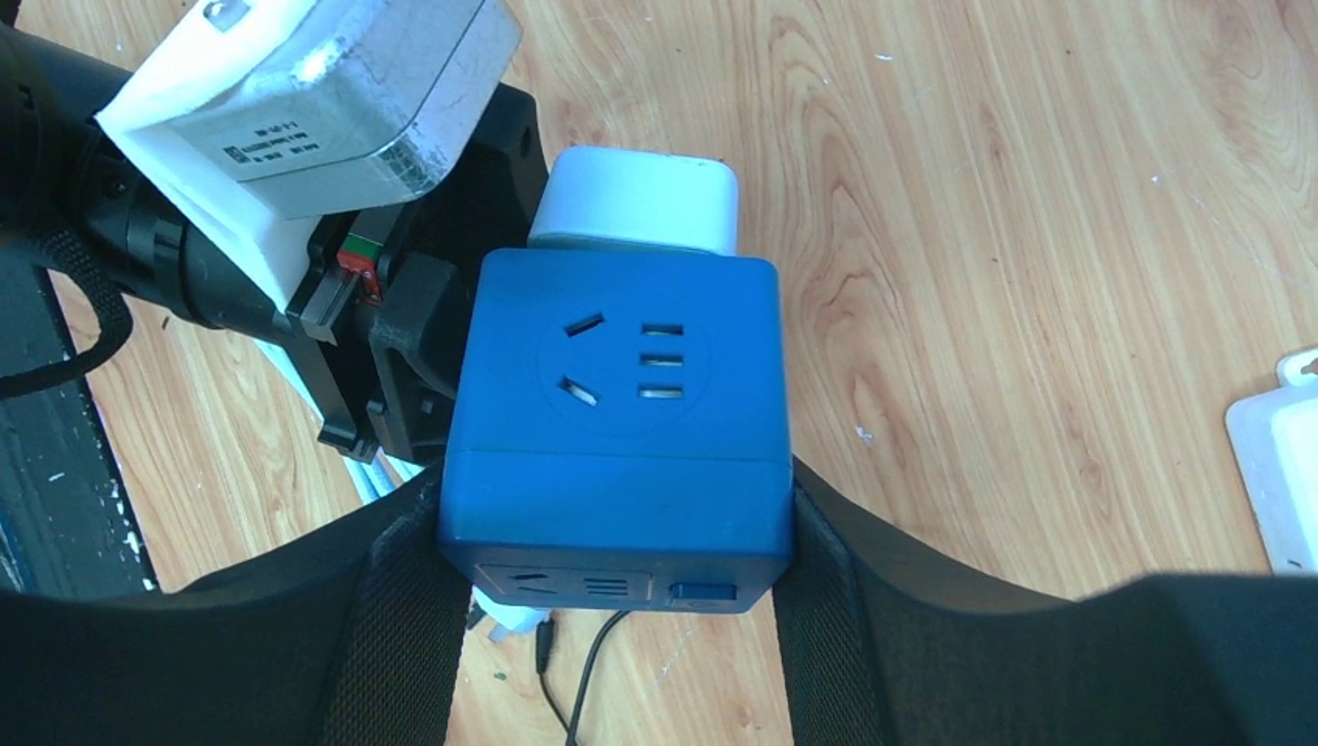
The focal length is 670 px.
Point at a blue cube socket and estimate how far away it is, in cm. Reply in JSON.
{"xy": [616, 504], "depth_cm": 10.7}
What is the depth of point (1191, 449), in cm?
28.7
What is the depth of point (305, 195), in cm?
10.5
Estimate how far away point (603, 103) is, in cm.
29.9
